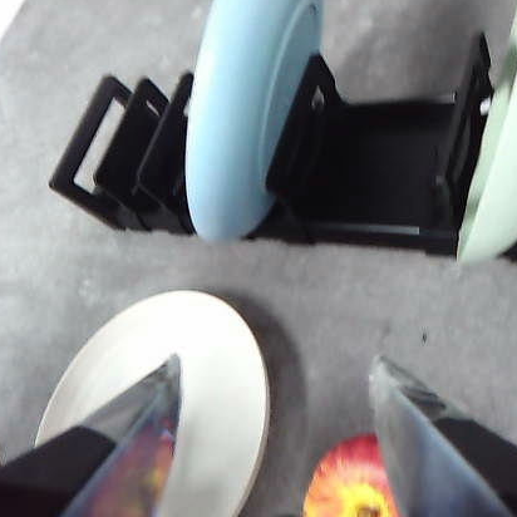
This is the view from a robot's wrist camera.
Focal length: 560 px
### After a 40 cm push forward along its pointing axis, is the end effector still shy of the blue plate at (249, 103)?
no

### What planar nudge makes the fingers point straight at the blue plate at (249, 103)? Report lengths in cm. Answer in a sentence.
Move 1.4 cm left and 4.5 cm up.

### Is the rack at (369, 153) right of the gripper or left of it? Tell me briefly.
right

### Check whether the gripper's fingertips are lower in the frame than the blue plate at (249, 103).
Yes.

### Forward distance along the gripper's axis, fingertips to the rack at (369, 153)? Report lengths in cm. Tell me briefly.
Looks like 30.6 cm.

